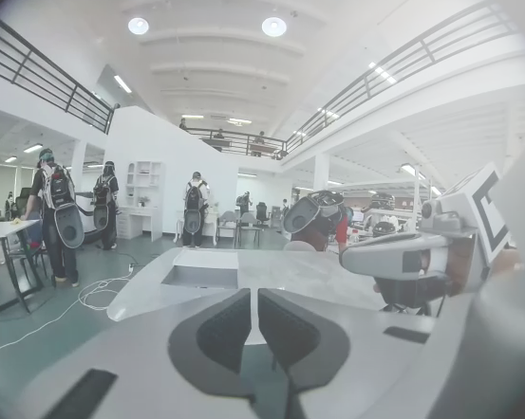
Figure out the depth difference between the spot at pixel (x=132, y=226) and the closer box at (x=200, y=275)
6.8 feet
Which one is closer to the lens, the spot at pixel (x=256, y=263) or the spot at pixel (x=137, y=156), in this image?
the spot at pixel (x=256, y=263)
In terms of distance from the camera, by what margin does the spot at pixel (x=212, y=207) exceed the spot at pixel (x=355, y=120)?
4.6 feet
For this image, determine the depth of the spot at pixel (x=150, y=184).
9.3 feet
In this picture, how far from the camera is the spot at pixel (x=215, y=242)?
10.2 feet
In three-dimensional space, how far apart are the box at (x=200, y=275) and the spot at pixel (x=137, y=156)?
12.9 feet
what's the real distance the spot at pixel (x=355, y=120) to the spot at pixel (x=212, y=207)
11.2 feet
